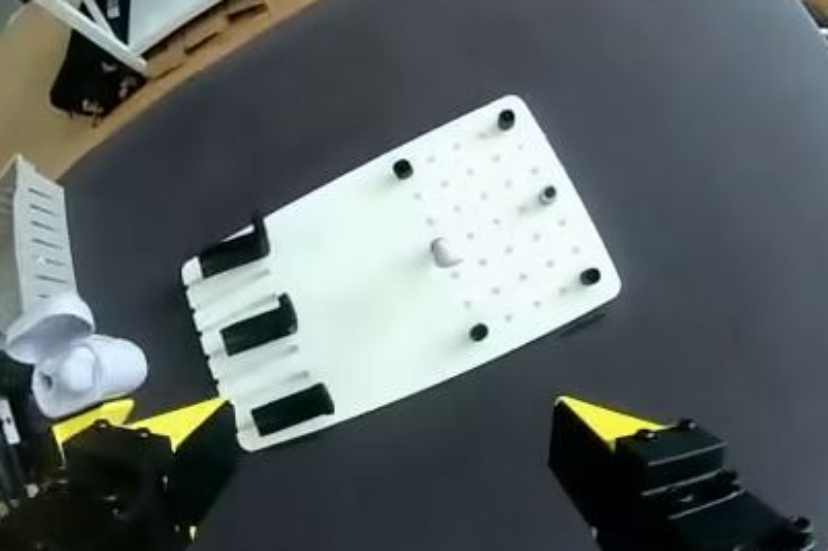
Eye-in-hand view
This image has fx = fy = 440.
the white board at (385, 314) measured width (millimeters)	161
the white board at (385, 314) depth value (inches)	11.5
